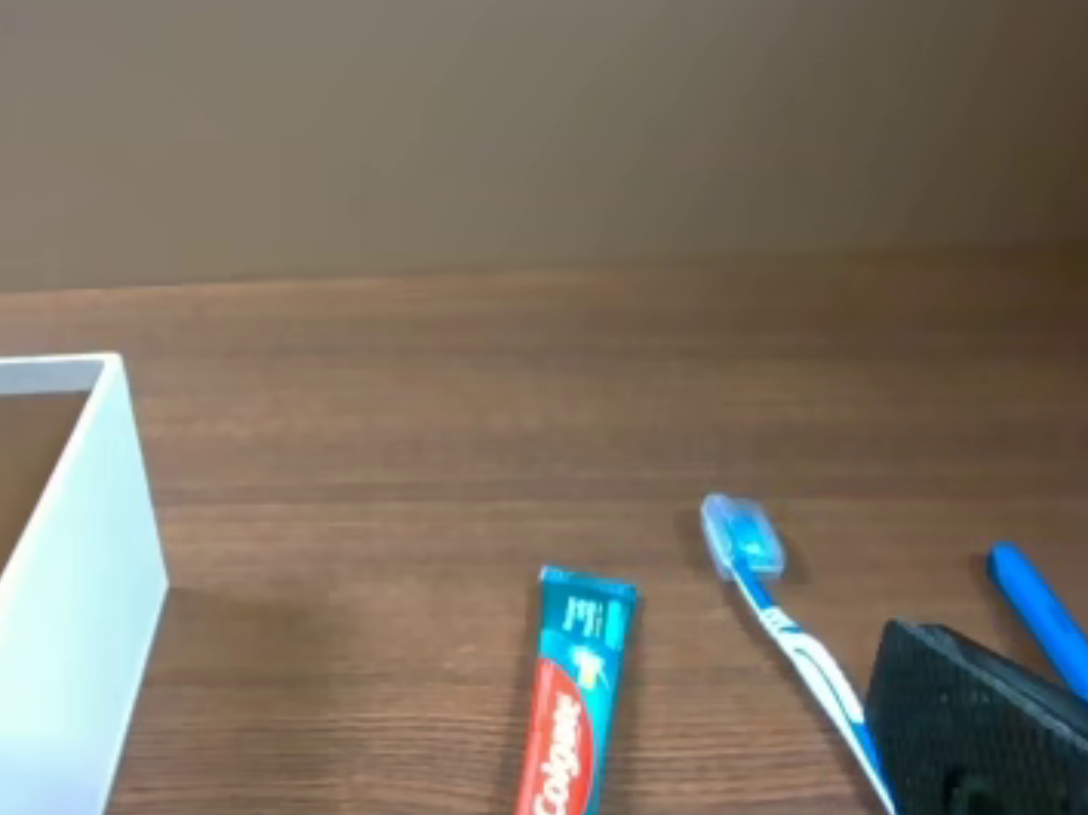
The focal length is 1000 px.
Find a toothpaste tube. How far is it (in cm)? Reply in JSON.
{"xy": [588, 604], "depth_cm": 34.7}
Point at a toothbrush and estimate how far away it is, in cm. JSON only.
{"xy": [745, 545], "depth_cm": 37.2}
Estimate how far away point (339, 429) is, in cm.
47.4
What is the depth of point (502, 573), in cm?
37.8
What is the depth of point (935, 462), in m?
0.43
